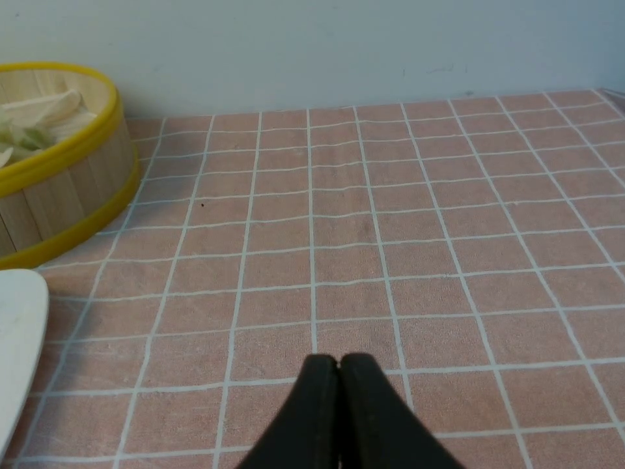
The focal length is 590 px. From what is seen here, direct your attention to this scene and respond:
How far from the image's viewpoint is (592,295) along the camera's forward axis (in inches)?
13.86

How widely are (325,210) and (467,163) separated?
13.4 cm

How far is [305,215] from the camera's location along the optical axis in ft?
1.466

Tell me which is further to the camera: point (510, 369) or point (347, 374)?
point (510, 369)

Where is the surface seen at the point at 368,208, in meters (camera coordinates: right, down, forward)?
(0.042, -0.020, 0.449)

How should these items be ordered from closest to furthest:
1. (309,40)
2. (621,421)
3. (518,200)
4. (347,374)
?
(347,374), (621,421), (518,200), (309,40)

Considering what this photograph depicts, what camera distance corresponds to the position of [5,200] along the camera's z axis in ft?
1.268

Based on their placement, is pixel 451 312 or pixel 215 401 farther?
pixel 451 312

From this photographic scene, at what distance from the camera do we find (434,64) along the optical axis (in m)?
0.587

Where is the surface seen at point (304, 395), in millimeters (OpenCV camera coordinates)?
(-1, 26, 96)

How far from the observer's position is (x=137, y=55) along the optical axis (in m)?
0.582

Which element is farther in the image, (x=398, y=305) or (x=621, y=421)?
(x=398, y=305)

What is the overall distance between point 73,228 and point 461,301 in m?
0.275

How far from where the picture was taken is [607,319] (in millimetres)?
335

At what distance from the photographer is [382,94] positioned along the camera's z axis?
1.984 ft

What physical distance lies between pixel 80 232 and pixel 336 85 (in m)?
0.295

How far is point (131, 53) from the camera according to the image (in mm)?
581

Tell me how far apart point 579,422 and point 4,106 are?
1.839ft

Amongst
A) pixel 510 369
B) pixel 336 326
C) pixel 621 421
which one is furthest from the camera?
pixel 336 326

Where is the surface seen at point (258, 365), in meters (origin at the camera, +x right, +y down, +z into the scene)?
(-0.030, 0.072, 0.324)

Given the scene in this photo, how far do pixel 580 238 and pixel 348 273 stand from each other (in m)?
0.160

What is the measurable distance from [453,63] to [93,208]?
1.203 feet

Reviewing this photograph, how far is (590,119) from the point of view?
54.4cm
